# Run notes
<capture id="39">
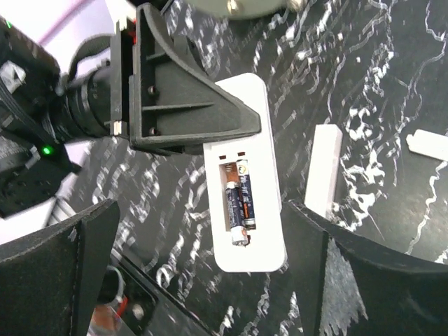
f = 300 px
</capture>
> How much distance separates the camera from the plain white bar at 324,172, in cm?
35.7
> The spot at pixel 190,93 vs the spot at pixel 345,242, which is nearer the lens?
spot at pixel 345,242
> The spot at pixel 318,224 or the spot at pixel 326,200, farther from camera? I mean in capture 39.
spot at pixel 326,200
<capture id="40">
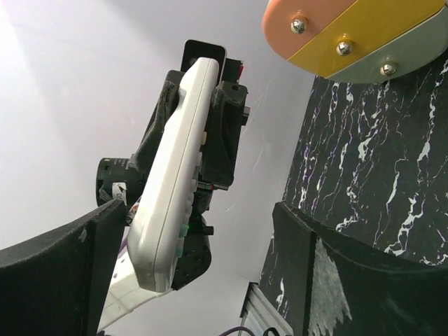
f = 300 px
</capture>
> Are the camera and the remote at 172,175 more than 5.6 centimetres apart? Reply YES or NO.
YES
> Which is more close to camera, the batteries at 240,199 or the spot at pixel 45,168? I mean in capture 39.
batteries at 240,199
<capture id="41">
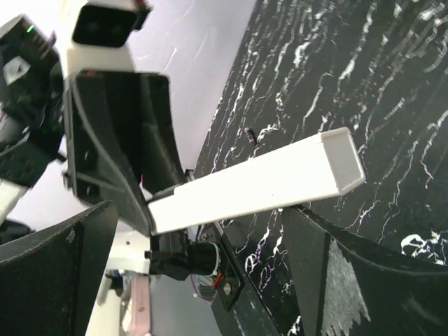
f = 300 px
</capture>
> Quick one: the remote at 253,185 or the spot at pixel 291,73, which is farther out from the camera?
spot at pixel 291,73
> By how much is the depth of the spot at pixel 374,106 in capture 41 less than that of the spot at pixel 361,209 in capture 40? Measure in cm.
14.5
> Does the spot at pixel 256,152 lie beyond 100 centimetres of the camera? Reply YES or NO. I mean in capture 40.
NO
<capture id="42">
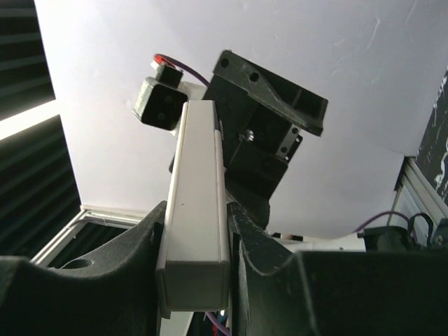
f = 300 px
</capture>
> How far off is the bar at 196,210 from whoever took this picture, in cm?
12.2
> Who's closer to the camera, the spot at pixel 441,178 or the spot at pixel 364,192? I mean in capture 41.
spot at pixel 441,178
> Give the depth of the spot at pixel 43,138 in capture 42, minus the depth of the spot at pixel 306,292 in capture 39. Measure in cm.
247.6
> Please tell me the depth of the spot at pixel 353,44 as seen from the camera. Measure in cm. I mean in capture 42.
64.0
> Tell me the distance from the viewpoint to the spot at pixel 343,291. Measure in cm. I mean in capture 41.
8.3
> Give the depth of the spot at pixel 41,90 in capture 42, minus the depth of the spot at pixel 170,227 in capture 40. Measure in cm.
232.5
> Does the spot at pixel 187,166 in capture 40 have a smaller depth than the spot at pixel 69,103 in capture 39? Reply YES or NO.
YES
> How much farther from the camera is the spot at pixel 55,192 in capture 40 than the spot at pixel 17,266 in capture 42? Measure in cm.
63.6
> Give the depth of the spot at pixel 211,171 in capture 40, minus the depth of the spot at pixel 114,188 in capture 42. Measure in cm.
-75.9
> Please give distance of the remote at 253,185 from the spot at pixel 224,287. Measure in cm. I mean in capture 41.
47.6
